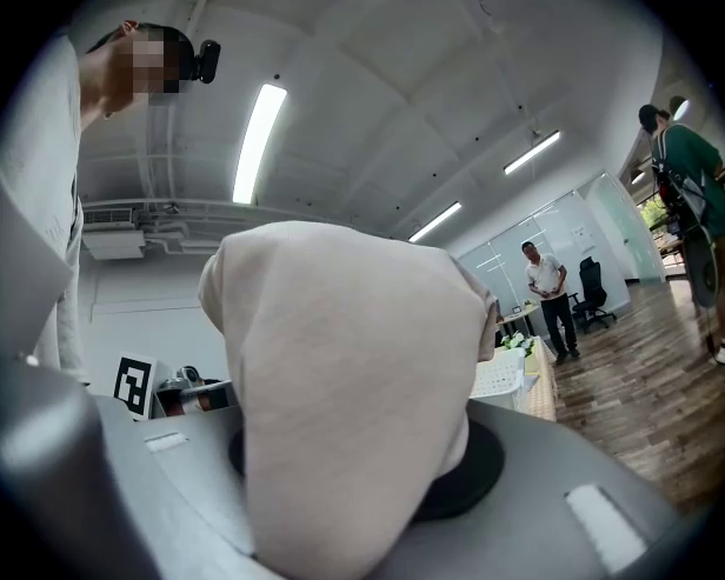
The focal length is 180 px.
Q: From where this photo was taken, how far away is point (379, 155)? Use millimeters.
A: 2213 mm
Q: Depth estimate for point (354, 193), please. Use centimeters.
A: 303 cm
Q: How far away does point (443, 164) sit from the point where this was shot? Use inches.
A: 107 in
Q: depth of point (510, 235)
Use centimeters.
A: 282 cm
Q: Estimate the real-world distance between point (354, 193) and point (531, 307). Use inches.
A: 145 in
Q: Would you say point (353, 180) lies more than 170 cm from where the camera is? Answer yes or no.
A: yes
